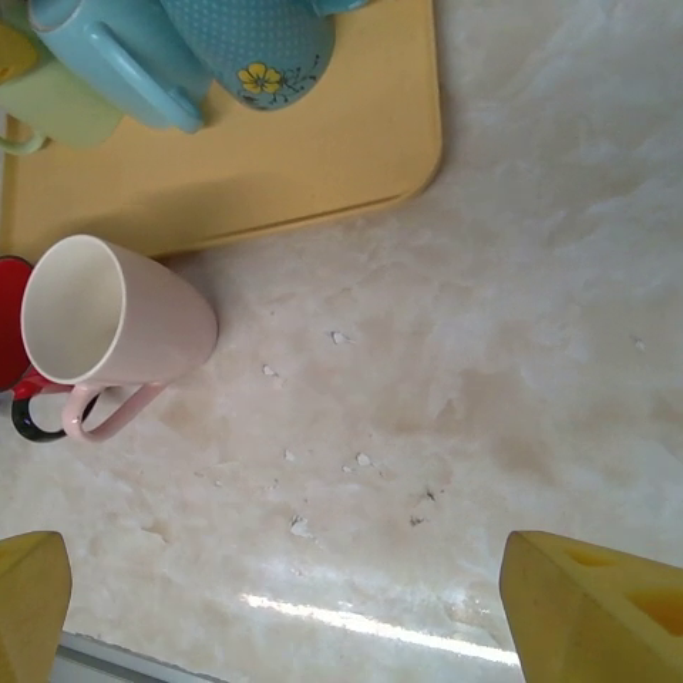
Operator: If a printed copy of the photo were rotated by 180 degrees once, where would the pale pink mug at (141, 319) be, left or right?
[A] left [B] right
Robot: [B] right
Operator: A curtain is lowered over the photo from its top edge. Which of the pale pink mug at (141, 319) or the blue mug at (121, 46) gets covered first?
[A] the pale pink mug [B] the blue mug
Robot: [B] the blue mug
Operator: Would rotating the camera to the right push the pale pink mug at (141, 319) further from the centre of view?
[A] yes [B] no
Robot: [A] yes
